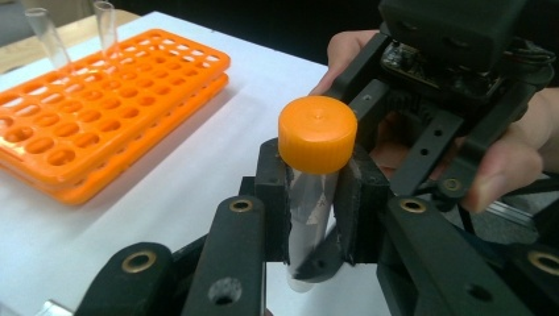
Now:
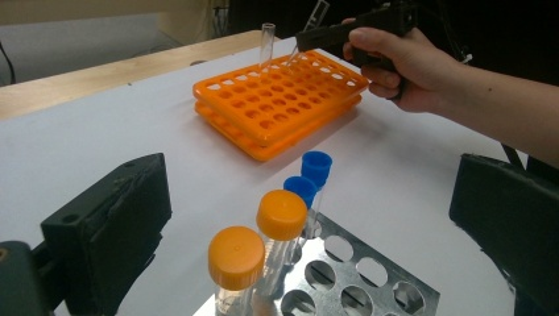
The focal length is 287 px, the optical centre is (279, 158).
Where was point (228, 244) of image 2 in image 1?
moved
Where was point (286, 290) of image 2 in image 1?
out of view
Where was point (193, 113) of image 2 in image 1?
out of view
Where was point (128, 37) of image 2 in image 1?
out of view
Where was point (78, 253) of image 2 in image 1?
on the gripper
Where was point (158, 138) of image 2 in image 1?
out of view
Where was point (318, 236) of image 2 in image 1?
out of view
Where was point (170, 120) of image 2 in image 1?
out of view
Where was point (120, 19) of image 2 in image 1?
out of view
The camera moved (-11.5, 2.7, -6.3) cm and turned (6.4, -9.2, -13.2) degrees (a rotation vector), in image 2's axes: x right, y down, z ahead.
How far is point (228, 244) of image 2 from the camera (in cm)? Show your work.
Same point in image 1: it moved, so can't triangulate
Depth by eye: about 10.3 cm
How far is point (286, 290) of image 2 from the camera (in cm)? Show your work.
Same point in image 1: out of view, so can't triangulate
Depth by eye: about 15.3 cm
